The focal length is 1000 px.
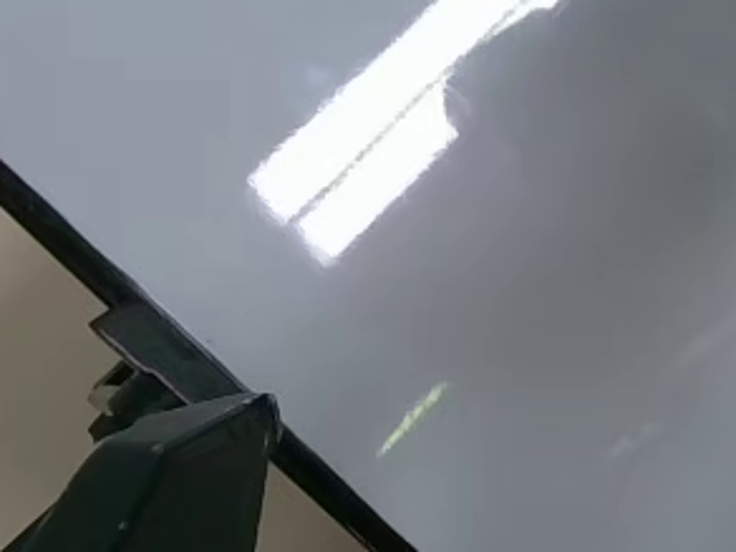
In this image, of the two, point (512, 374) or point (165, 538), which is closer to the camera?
point (165, 538)

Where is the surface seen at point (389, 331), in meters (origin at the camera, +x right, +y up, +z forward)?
(0.003, -0.008, 0.140)

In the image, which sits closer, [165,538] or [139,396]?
[165,538]

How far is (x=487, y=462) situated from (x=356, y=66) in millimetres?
60

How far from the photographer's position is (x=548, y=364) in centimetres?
14.2

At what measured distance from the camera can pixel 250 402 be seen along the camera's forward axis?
0.109m

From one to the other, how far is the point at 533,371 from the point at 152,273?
0.054 meters

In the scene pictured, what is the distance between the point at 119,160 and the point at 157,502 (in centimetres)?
7.3

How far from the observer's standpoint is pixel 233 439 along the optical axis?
0.323ft

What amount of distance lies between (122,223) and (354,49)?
0.041m

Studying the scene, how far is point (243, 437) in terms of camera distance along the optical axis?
0.338ft

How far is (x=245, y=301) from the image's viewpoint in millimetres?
137

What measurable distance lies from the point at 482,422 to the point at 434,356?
0.038 feet

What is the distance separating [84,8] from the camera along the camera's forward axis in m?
0.142

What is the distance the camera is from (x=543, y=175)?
0.486ft

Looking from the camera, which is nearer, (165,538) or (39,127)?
(165,538)

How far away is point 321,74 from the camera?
0.146 m

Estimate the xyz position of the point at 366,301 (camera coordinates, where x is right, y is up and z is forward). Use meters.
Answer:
(0.000, -0.004, 0.140)

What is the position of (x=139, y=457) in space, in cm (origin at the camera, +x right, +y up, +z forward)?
(-1.7, -1.4, 7.8)

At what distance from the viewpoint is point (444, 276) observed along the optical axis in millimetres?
142
